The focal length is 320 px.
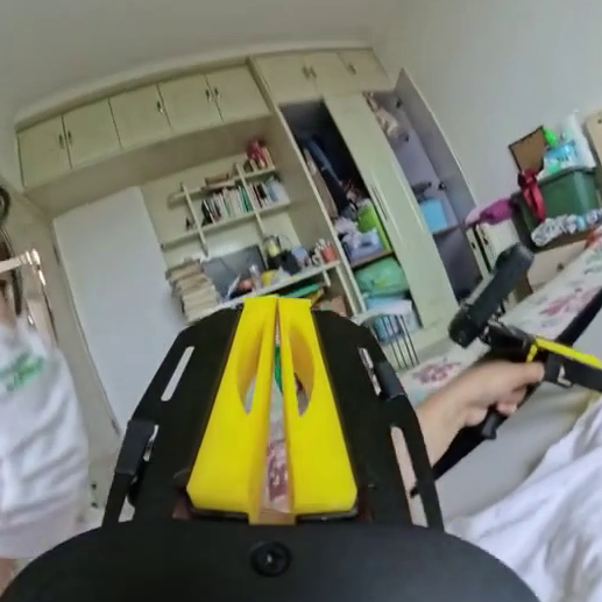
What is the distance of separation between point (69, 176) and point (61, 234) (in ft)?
2.679

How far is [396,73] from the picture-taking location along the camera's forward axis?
3509 millimetres

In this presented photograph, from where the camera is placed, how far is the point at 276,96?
3.209 metres

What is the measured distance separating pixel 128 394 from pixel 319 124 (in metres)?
3.845

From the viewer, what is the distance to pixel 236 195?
3597 millimetres

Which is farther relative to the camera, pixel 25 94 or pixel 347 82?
pixel 347 82

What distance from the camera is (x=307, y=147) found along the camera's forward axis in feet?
11.270

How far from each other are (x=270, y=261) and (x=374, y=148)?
1.751 metres

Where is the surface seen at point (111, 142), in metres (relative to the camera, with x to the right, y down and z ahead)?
(-1.912, -1.640, 2.767)

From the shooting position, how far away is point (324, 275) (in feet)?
10.842

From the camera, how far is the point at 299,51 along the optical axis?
3341mm

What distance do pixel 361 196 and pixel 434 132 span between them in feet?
4.009

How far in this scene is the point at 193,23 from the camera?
2.544m

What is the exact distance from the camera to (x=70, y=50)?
2.104m

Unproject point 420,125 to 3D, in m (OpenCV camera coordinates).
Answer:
(1.497, -2.130, 3.551)

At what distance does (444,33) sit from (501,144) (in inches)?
55.19

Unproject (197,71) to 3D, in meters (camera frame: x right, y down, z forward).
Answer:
(-1.127, -2.625, 3.078)

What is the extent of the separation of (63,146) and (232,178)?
193.0cm

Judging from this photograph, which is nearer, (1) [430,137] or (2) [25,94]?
(2) [25,94]

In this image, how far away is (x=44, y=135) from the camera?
2.549 meters
